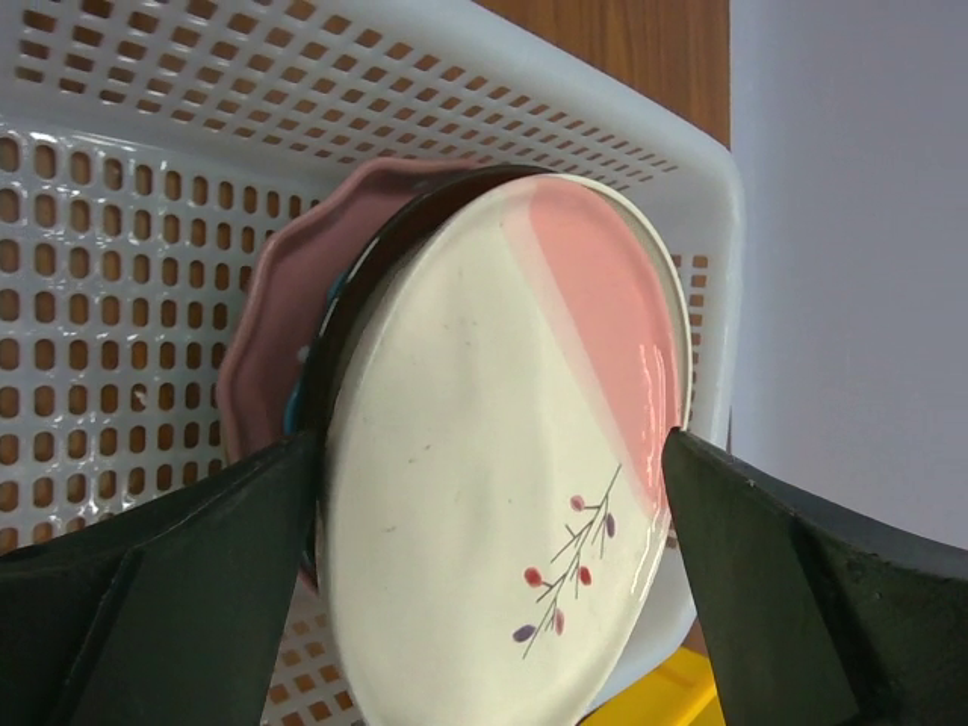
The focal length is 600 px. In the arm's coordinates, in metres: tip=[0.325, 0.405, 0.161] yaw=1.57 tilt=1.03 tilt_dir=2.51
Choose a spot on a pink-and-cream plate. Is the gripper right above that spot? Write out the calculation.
Pink-and-cream plate: at (499, 499)
Spot straight below the gripper: (411, 424)
Offset right in the picture ≈ 0.040 m
Offset up in the picture ≈ -0.033 m
Picture right, in the arm's axes = (cos(yaw), sin(yaw)) = (cos(1.57), sin(1.57)) = (0.001, 1.000)
Picture up, in the arm's axes = (-sin(yaw), cos(yaw)) = (-1.000, 0.001)
Move = offset right × picture right + offset up × picture up = 0.040 × (0.001, 1.000) + (-0.033) × (-1.000, 0.001) = (0.033, 0.040) m
Goal = tip + move = (0.325, 0.405) + (0.033, 0.040) = (0.358, 0.445) m
Length of the move = √(0.033² + 0.040²) = 0.052 m
Lined up (within 0.02 m)? 0.052 ≥ 0.02, so no
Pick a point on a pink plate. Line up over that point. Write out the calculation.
Pink plate: at (273, 348)
Spot straight below the gripper: (411, 424)
Offset right in the picture ≈ -0.012 m
Offset up in the picture ≈ 0.019 m
Picture right, in the arm's axes = (cos(yaw), sin(yaw)) = (cos(1.57), sin(1.57)) = (0.001, 1.000)
Picture up, in the arm's axes = (-sin(yaw), cos(yaw)) = (-1.000, 0.001)
Move = offset right × picture right + offset up × picture up = -0.012 × (0.001, 1.000) + 0.019 × (-1.000, 0.001) = (-0.019, -0.012) m
Goal = tip + move = (0.325, 0.405) + (-0.019, -0.012) = (0.306, 0.393) m
Length of the move = √((-0.019)² + (-0.012)²) = 0.022 m
Already lined up (within 0.02 m)? 0.022 ≥ 0.02, so no
